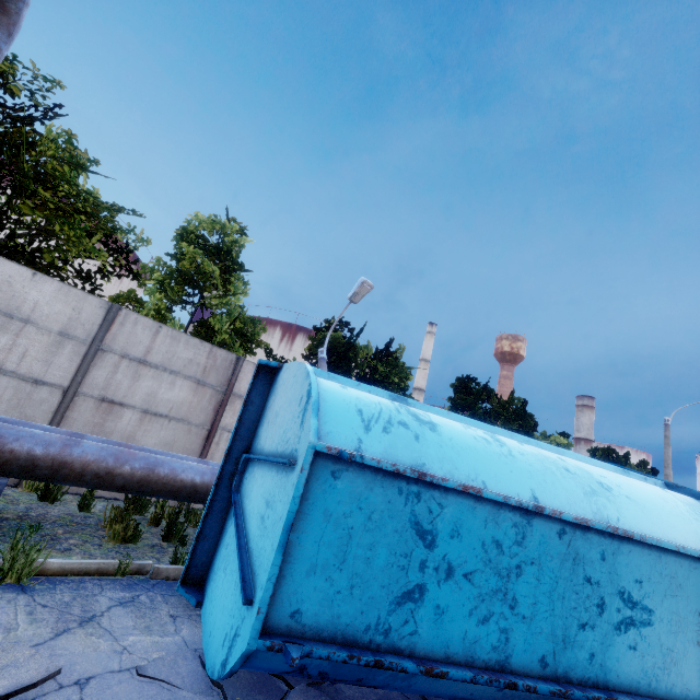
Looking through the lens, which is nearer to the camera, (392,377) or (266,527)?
(266,527)

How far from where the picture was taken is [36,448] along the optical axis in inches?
168

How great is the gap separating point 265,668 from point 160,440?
6.22 meters

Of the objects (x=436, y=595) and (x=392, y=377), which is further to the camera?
(x=392, y=377)

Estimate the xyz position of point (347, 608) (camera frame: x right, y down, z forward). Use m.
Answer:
(-0.02, 1.92, 2.60)

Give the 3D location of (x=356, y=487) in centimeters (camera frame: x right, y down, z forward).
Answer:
(5, 108, 274)

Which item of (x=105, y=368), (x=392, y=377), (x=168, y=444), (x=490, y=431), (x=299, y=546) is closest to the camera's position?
(x=299, y=546)

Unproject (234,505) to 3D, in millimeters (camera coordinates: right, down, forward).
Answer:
(-1243, 1679, 3771)

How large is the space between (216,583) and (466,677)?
8.07ft

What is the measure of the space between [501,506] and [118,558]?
190 inches

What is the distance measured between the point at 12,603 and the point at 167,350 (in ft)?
17.6

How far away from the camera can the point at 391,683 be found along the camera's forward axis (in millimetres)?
2748

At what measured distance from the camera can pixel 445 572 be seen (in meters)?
2.82

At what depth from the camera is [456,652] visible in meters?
2.75

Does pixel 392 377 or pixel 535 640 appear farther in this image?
pixel 392 377

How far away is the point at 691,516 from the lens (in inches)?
152

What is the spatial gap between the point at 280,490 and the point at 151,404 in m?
6.13

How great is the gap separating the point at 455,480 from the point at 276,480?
4.98ft

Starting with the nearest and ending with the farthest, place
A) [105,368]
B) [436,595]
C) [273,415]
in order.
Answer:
1. [436,595]
2. [273,415]
3. [105,368]

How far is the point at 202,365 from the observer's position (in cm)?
834

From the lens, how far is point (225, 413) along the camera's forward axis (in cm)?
875

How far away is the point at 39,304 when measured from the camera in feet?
21.5

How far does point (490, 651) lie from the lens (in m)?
2.82
